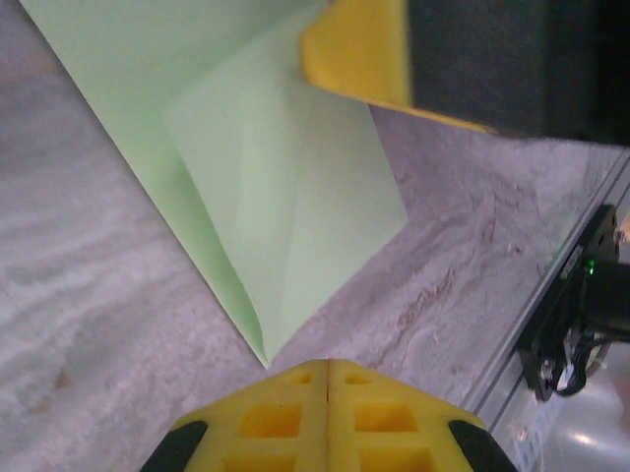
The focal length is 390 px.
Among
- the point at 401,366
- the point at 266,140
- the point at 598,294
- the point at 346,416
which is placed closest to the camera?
the point at 346,416

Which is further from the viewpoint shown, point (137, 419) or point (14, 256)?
point (137, 419)

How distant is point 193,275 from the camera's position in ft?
0.41

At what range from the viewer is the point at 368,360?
0.18 m

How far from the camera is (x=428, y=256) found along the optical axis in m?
0.20

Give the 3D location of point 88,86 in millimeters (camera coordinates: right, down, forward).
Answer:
(-61, -40, 101)

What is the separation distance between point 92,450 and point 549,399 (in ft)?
1.15

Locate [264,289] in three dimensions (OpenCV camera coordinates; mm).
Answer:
(-20, 19, 141)

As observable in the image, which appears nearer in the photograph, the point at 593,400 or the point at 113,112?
the point at 113,112

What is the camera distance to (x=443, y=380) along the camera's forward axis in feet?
0.73

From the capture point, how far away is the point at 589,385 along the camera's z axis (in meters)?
0.39

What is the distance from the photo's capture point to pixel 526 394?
298mm

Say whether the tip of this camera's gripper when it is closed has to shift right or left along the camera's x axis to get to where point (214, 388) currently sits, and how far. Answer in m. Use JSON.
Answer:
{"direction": "left", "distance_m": 0.037}

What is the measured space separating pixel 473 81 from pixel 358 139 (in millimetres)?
75

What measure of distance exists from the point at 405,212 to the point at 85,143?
5.30 inches

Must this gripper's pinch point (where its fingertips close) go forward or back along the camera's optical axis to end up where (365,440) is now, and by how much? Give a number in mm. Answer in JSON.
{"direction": "back", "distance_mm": 35}

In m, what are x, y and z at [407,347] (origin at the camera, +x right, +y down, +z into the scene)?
(0.045, 0.057, 0.197)

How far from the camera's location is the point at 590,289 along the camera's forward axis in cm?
30.7

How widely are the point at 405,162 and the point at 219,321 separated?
11.1 cm

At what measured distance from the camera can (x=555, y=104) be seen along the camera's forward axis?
94 mm

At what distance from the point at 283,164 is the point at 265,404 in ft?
0.30

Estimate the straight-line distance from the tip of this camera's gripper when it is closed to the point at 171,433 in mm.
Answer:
41

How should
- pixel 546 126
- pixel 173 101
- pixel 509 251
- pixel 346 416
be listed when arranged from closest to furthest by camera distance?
pixel 346 416, pixel 546 126, pixel 173 101, pixel 509 251

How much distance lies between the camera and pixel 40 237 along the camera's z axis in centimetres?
9.7

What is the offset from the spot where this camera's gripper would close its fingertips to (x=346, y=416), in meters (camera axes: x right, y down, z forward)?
(0.003, -0.005, -0.028)

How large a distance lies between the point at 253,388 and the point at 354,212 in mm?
103

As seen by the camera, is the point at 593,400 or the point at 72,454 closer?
the point at 72,454
